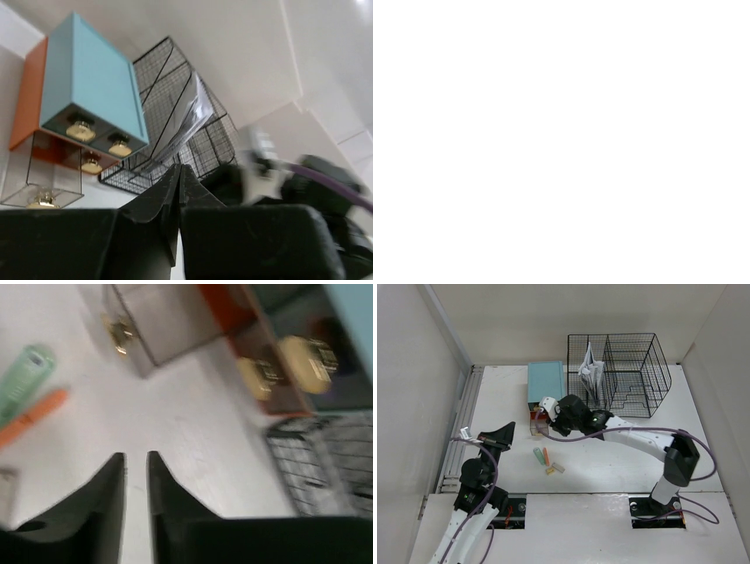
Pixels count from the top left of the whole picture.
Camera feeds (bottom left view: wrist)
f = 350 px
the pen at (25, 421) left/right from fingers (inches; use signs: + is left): +4
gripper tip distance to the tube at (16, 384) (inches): 7
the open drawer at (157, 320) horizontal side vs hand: right
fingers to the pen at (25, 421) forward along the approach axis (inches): 4
